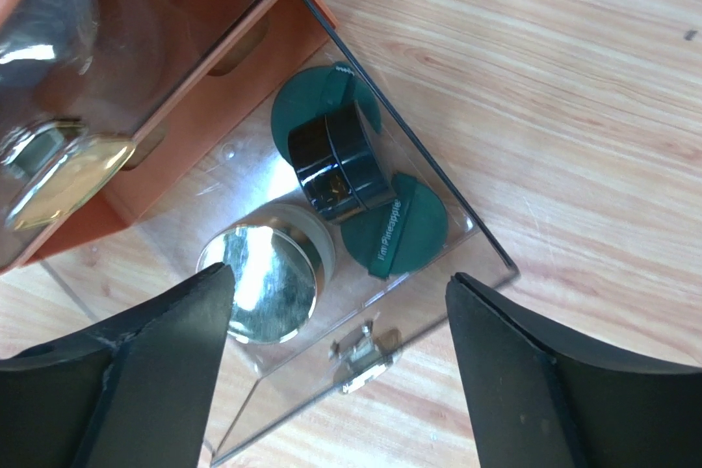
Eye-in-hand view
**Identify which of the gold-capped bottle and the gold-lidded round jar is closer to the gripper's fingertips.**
The gold-lidded round jar.

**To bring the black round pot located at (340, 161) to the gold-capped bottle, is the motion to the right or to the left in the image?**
Left.

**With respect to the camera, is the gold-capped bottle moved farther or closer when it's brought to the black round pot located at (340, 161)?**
Farther.

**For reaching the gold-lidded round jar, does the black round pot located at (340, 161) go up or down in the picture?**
Down.

